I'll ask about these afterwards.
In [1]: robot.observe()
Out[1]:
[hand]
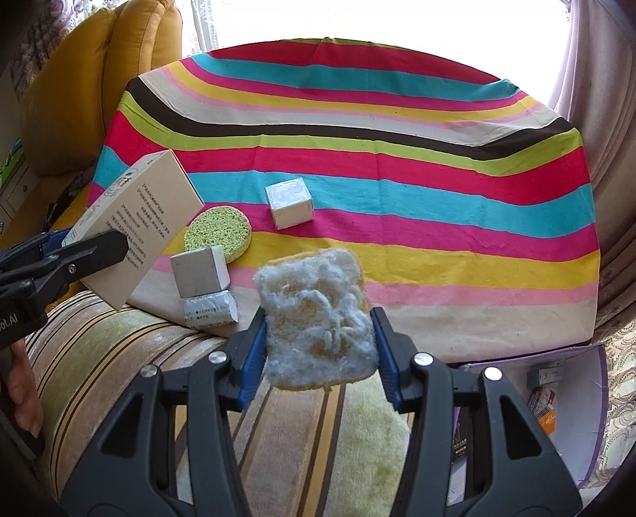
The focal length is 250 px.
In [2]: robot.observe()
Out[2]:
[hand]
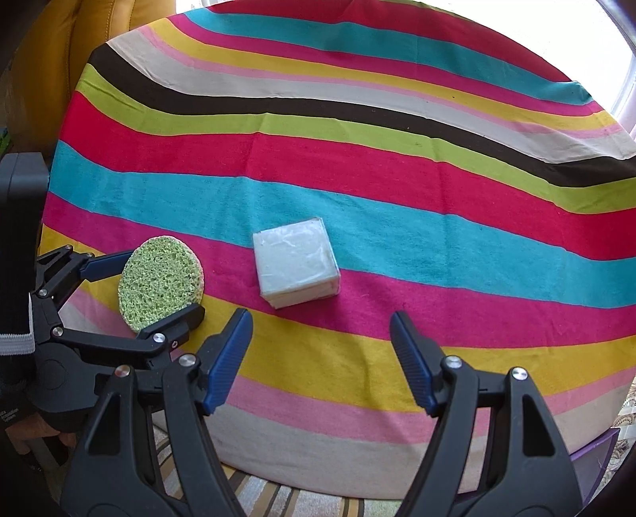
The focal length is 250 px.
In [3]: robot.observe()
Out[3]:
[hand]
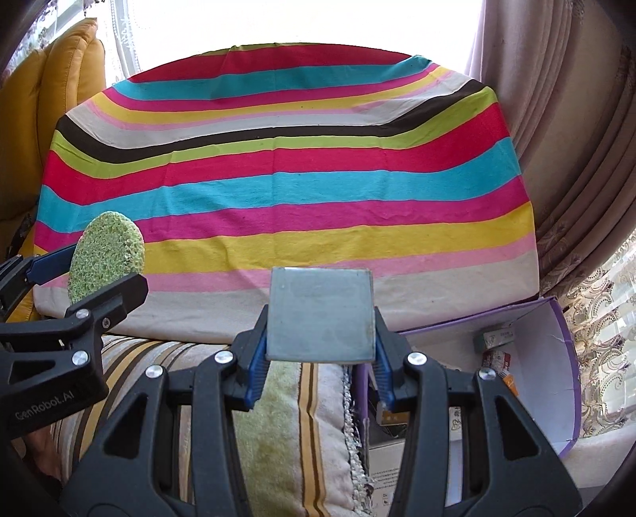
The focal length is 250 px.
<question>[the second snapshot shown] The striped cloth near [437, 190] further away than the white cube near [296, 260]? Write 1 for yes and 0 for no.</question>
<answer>1</answer>
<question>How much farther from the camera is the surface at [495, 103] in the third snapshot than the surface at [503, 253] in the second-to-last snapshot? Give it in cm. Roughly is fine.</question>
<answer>11cm</answer>
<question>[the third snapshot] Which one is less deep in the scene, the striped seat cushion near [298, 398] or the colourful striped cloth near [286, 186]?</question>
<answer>the striped seat cushion</answer>
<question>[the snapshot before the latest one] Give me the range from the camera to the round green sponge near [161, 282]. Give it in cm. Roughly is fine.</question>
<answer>14cm</answer>
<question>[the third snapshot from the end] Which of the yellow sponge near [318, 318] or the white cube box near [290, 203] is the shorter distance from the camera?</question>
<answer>the yellow sponge</answer>
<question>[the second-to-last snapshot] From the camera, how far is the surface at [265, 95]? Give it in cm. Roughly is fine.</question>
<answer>28cm</answer>
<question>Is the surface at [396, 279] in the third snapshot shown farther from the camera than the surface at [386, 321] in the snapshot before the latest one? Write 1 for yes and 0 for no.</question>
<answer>1</answer>
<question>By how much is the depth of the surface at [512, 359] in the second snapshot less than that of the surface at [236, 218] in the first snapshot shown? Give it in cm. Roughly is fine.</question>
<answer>13cm</answer>
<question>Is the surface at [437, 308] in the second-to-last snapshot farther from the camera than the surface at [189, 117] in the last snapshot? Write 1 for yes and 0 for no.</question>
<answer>0</answer>
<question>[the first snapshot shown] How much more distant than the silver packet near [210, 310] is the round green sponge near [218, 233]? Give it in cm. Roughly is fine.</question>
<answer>6cm</answer>
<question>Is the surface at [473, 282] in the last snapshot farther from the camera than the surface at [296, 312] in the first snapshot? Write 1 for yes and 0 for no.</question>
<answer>1</answer>
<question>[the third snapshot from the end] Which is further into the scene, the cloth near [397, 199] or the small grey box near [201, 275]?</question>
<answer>the cloth</answer>
